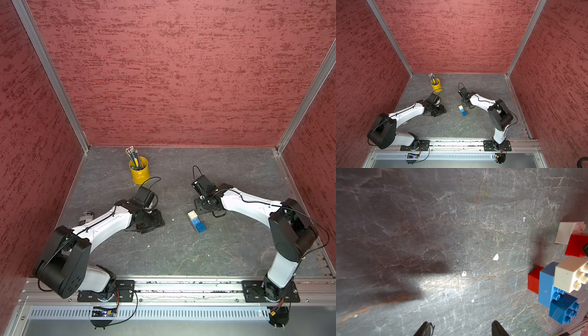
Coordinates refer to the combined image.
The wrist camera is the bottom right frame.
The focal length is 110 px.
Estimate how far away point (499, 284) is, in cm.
16.5
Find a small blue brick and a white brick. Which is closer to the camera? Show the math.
Small blue brick: pixel (562, 311), depth: about 15.9 cm
White brick: pixel (566, 276), depth: about 13.5 cm
Compare the depths: 13.5 < 15.9
Closer to the camera: white brick
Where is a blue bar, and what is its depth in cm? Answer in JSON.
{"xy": [547, 286], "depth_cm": 16.5}
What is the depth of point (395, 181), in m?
0.079
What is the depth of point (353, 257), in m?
0.082
